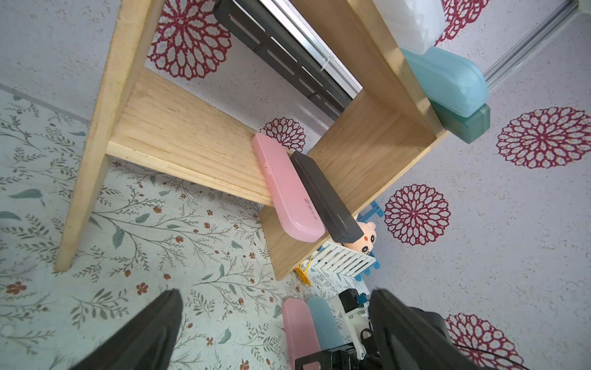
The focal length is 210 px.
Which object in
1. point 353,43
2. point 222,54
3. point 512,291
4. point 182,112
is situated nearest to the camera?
point 353,43

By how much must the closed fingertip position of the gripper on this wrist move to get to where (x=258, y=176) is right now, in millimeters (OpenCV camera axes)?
(-38, -60, 241)

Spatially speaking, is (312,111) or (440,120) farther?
(312,111)

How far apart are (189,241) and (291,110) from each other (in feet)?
1.38

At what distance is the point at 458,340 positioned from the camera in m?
0.58

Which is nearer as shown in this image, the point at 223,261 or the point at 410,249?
the point at 223,261

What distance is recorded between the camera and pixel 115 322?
27.0 centimetres

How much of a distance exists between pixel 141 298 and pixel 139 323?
0.30 meters

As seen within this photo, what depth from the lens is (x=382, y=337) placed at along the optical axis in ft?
0.29

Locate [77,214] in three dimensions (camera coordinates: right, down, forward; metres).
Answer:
(-0.225, 0.032, 0.229)

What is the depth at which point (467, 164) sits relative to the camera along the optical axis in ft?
2.20

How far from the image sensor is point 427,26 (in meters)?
0.16

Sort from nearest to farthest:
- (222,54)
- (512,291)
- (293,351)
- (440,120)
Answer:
1. (440,120)
2. (293,351)
3. (222,54)
4. (512,291)

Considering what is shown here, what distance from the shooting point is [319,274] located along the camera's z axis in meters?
0.60

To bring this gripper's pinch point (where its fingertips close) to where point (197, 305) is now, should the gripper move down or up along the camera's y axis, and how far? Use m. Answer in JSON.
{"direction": "down", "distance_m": 0.142}

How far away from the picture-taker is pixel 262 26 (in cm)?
40.4

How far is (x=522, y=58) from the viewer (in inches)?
24.32

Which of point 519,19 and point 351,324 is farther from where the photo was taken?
point 519,19

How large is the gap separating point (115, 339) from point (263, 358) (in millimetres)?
373

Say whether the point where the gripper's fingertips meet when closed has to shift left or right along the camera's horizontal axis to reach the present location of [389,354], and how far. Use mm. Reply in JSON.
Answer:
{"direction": "right", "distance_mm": 44}

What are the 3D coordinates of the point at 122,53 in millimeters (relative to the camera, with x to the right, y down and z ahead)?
(-119, -91, 156)

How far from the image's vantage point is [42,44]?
0.40 metres

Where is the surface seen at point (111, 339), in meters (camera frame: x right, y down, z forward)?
(-0.057, 0.050, 0.070)

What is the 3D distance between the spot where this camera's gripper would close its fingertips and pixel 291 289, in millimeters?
447

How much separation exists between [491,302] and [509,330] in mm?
60

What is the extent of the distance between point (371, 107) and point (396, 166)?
5.26 inches

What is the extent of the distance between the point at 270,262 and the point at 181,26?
531mm
